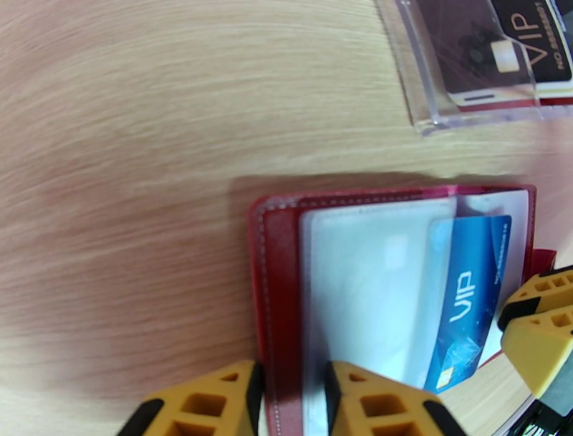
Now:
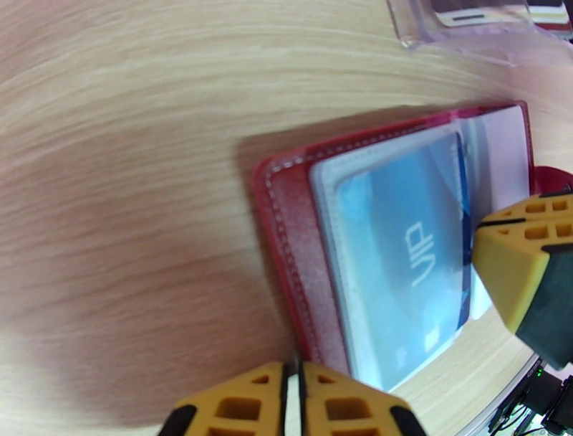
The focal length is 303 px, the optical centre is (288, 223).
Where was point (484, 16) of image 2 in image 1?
[494, 96]
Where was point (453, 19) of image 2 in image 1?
[465, 99]
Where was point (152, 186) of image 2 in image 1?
[199, 284]
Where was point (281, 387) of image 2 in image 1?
on the gripper
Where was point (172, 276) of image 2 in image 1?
[218, 350]
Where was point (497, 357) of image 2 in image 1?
[504, 388]
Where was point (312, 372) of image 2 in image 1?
on the gripper
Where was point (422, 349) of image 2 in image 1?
hidden
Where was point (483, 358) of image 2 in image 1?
[489, 391]
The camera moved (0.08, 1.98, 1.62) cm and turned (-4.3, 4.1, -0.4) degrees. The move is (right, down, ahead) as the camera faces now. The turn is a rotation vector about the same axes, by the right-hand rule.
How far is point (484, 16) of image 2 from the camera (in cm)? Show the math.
In image 1: (494, 96)
Lens distortion: too large to triangulate
Estimated depth ≈ 6.3 cm
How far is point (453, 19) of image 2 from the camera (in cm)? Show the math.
In image 1: (465, 99)
Lens distortion: too large to triangulate
Estimated depth ≈ 7.2 cm
